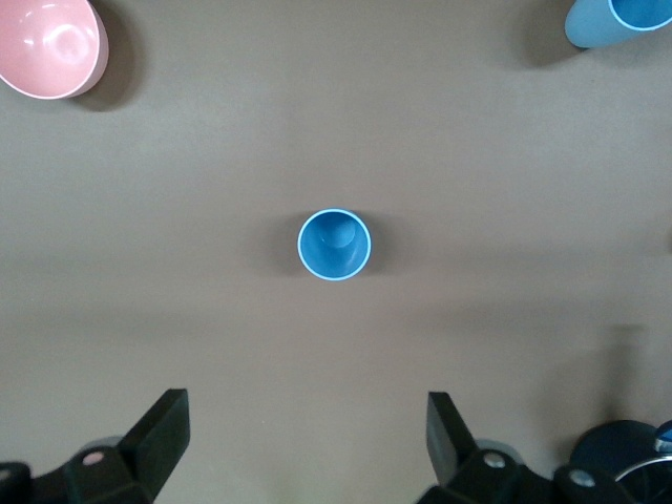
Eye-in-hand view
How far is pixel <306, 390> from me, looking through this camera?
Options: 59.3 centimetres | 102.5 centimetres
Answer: 59.3 centimetres
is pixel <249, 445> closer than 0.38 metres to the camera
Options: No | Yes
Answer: No
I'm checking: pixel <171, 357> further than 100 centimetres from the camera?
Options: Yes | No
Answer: No
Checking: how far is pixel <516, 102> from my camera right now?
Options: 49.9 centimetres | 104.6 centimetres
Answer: 49.9 centimetres
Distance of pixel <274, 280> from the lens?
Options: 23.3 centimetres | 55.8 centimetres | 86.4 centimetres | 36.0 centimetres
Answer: 55.8 centimetres
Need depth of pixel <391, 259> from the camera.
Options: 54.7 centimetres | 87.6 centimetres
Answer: 54.7 centimetres
